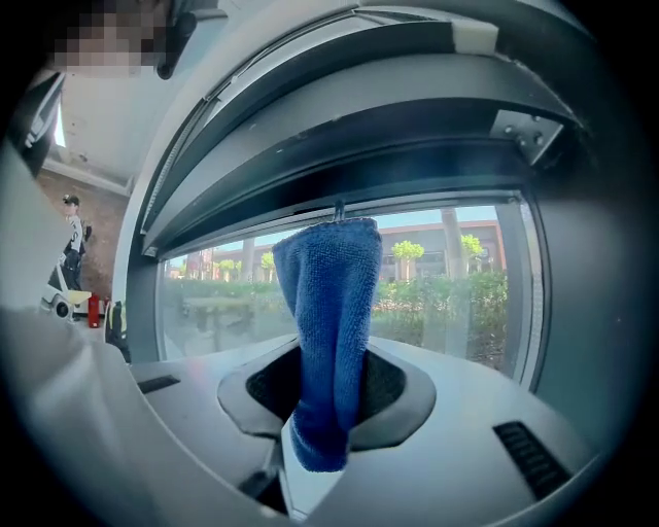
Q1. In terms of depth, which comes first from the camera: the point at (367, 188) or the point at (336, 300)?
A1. The point at (336, 300) is closest.

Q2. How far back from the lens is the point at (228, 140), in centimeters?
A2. I'd estimate 11.5 centimetres.

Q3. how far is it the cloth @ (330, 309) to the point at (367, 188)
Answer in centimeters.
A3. I'd say 10.0 centimetres.

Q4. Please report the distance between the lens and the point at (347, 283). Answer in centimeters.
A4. About 7.9 centimetres from the camera.

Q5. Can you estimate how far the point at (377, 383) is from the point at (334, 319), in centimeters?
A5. They're about 4.1 centimetres apart.

